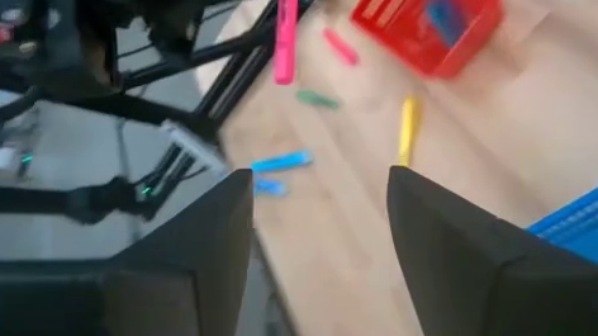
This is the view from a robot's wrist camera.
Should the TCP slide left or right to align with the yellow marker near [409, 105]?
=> right
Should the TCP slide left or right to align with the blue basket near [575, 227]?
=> right
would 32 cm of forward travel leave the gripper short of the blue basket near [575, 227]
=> no
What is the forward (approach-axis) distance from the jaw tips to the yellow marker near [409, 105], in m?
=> approximately 0.361 m
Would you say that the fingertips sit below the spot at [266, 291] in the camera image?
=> no
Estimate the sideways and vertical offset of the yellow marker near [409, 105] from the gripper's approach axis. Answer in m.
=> 0.138 m to the right, 0.105 m down
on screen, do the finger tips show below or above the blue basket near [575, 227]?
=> above
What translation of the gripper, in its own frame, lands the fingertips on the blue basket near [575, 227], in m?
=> 0.224 m to the right, 0.144 m down, 0.178 m forward
